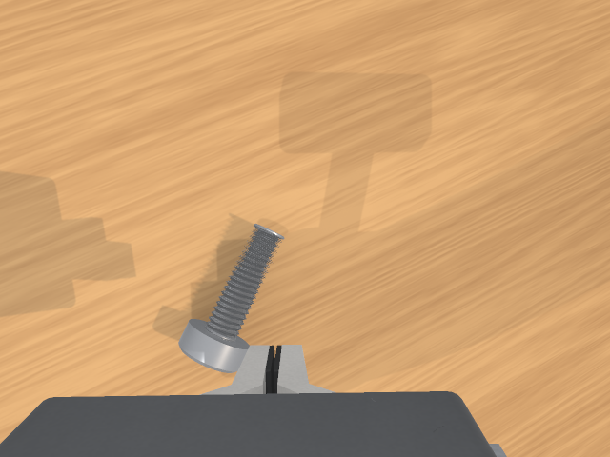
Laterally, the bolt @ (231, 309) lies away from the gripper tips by 2.4 cm to the left.
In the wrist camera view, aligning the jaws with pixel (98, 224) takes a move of 8.5 cm to the left and 2.9 cm up.
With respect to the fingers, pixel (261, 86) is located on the left.
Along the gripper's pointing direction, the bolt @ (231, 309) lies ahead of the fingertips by 6.4 cm.
